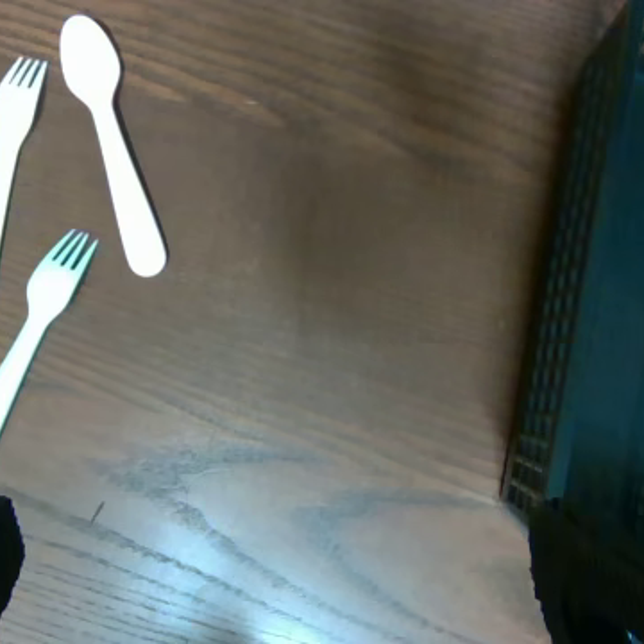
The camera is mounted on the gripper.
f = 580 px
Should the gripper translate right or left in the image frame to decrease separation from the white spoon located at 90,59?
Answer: left
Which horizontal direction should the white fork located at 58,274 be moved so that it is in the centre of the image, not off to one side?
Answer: right
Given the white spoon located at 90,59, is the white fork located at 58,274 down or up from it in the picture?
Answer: down
